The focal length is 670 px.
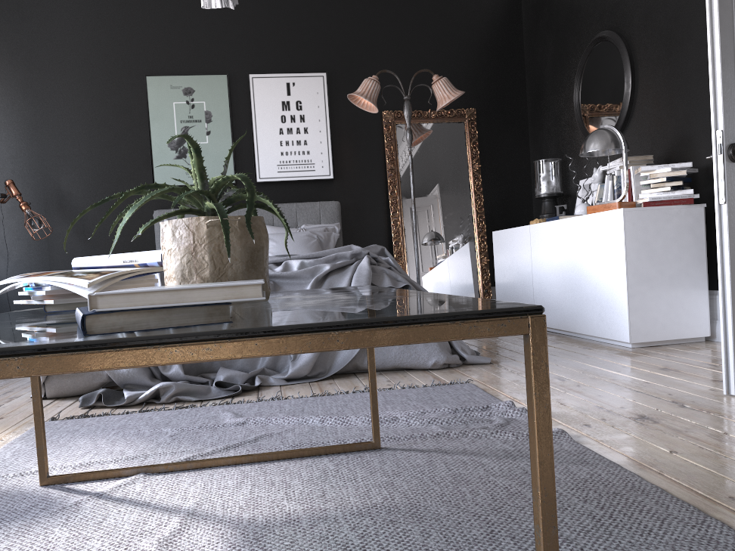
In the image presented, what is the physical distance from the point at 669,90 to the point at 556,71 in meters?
1.85

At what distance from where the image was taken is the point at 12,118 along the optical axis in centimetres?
634

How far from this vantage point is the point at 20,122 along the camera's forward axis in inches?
250

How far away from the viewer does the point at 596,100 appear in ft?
18.5

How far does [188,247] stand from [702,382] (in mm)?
2563

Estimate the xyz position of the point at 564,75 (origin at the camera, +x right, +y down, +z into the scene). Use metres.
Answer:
(1.82, -1.84, 6.24)

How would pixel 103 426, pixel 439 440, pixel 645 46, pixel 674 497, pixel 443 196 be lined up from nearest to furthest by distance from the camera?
pixel 674 497 < pixel 439 440 < pixel 103 426 < pixel 645 46 < pixel 443 196

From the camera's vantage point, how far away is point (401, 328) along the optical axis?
2.69 feet

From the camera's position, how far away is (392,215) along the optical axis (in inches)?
266

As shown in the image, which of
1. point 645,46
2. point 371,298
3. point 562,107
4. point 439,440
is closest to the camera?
point 371,298

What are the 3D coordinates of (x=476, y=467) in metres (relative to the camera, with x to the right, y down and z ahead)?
(0.33, 0.58, 2.00)

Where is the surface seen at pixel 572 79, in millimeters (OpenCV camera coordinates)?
(1851, -1764, 6078)

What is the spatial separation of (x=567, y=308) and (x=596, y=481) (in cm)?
332

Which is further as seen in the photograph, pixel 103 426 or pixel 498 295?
pixel 498 295

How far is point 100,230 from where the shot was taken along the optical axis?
21.2ft

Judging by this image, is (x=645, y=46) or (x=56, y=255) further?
(x=56, y=255)

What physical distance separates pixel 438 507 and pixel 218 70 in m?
5.82

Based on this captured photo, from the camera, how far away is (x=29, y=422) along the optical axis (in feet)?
10.3

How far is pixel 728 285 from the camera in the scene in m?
2.71

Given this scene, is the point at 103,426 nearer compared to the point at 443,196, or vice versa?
the point at 103,426

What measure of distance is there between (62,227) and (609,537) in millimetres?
6127

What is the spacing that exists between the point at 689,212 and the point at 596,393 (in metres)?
1.85

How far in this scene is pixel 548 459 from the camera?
851 mm
